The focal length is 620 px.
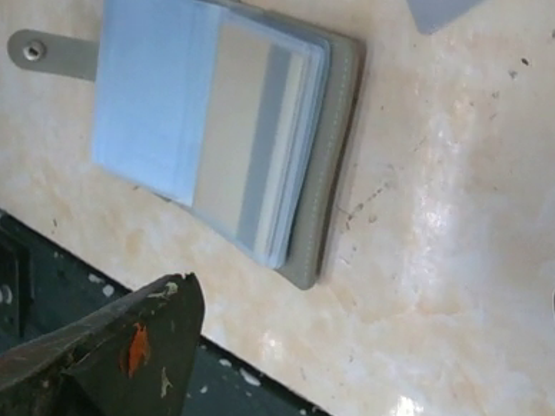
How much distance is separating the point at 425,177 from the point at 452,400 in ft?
0.276

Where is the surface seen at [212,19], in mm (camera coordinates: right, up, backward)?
(-27, 81, -274)

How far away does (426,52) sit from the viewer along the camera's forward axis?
209 mm

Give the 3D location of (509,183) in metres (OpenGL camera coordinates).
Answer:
(0.076, 0.008, -0.193)

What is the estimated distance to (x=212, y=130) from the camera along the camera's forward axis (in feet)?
0.917

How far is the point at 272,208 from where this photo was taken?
25.7 cm

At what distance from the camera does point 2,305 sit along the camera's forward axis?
0.486 metres

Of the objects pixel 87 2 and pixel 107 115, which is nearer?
pixel 107 115

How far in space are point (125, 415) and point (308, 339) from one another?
16.8cm

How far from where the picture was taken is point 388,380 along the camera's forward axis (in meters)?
0.245

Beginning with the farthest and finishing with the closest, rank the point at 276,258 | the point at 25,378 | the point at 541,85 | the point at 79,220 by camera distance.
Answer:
the point at 79,220
the point at 276,258
the point at 541,85
the point at 25,378

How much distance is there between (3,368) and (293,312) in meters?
0.190

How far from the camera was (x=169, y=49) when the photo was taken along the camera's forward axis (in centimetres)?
29.3

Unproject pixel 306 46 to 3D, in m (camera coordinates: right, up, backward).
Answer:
(0.012, 0.060, -0.232)

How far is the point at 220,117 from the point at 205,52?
0.031m

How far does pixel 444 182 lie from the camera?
21.2 cm

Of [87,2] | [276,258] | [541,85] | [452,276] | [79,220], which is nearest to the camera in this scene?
[541,85]

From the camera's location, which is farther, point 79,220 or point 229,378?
point 79,220

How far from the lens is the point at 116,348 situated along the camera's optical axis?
11.0 centimetres

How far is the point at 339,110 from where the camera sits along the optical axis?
9.13 inches

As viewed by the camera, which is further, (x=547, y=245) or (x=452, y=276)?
(x=452, y=276)

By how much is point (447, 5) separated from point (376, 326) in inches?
4.92
